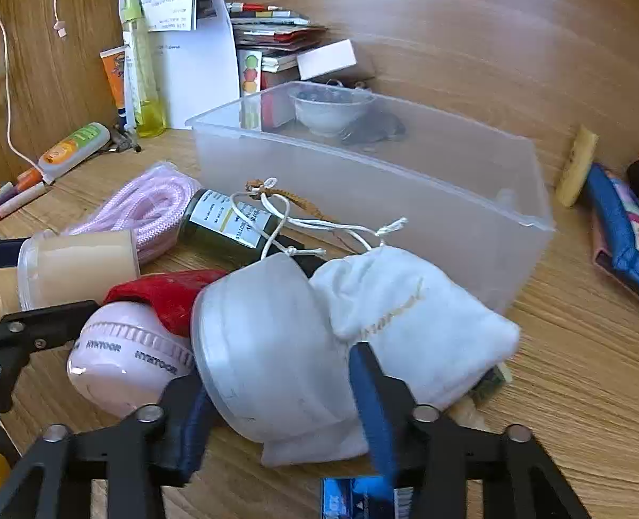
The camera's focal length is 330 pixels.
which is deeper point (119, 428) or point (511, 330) Point (511, 330).
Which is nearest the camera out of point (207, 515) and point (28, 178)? Point (207, 515).
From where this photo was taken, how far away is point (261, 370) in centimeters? Roughly 9 cm.
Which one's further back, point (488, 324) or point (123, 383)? Point (488, 324).
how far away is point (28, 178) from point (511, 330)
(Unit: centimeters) Roughly 49 cm.
